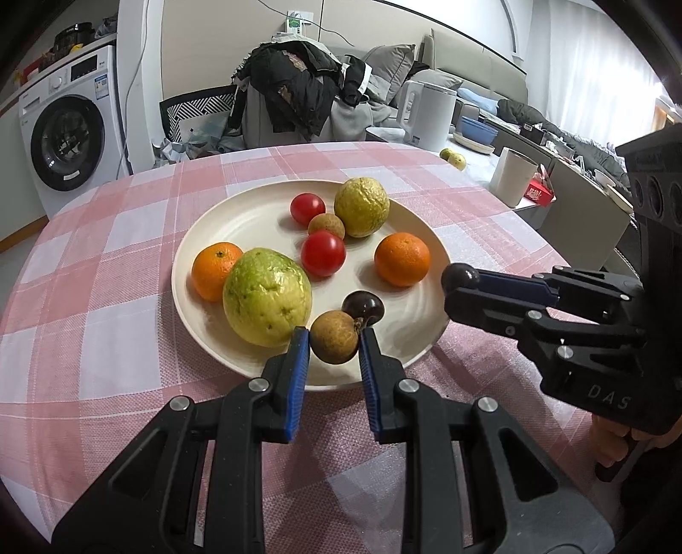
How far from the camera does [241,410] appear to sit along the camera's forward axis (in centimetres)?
6.3

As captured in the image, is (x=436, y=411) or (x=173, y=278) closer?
(x=436, y=411)

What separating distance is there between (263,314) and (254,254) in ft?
0.11

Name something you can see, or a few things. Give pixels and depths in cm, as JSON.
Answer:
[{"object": "big guava", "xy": [267, 296], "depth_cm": 11.7}, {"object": "cream plate", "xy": [239, 221], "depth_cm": 21.2}, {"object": "white kettle", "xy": [429, 114], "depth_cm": 67.1}, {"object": "cup", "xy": [514, 181], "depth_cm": 50.0}, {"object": "dark plum", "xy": [363, 304], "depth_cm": 14.9}, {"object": "brown longan", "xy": [333, 337], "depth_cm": 11.0}]

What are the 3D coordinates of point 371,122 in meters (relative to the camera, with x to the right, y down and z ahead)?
(0.177, -0.668, 1.073)

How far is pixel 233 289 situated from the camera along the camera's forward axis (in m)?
0.12

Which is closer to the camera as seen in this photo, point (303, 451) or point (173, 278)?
point (303, 451)

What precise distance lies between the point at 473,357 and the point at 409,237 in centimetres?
9.6

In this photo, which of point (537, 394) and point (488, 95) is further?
point (488, 95)

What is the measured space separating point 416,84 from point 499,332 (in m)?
0.81

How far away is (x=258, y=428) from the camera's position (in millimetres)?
62

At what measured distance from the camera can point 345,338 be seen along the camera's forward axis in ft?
0.36

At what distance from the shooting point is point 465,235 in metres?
0.25

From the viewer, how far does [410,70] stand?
1.17 m

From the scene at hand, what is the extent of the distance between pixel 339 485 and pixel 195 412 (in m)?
0.08

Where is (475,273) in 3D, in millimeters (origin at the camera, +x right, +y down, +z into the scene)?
(79, 4, 128)

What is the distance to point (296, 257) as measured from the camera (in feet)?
0.64

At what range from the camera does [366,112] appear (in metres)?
1.04
